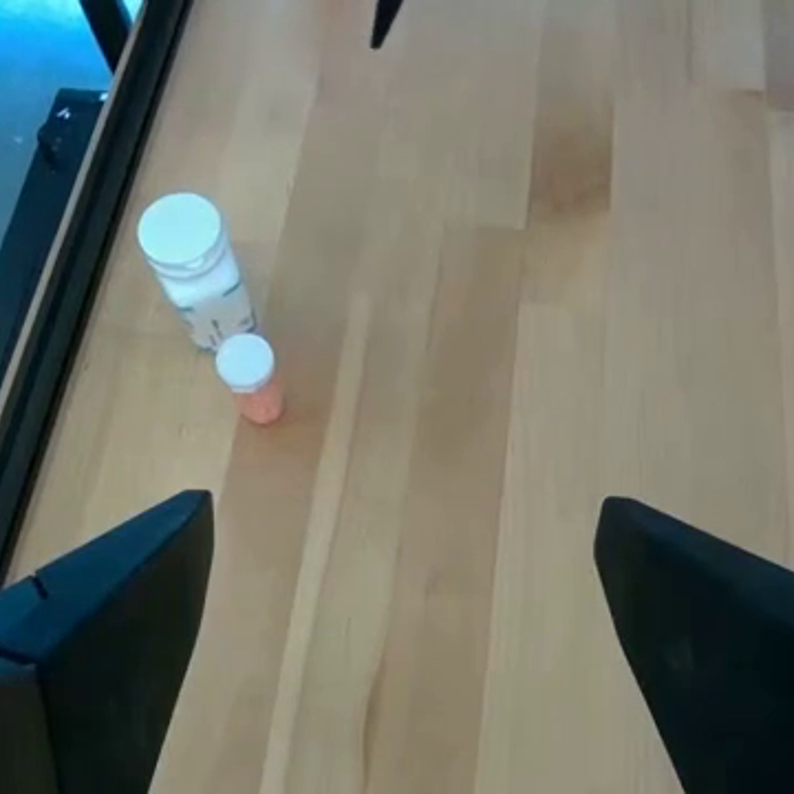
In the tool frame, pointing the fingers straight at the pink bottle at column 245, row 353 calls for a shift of 56 mm left and 35 mm down.
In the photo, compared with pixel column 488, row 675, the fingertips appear higher.
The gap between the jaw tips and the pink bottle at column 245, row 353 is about 230 mm.
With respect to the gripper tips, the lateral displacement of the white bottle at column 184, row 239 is 84 mm left.
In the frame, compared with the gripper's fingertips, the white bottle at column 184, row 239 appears higher.
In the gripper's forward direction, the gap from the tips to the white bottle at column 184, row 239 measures 237 mm.
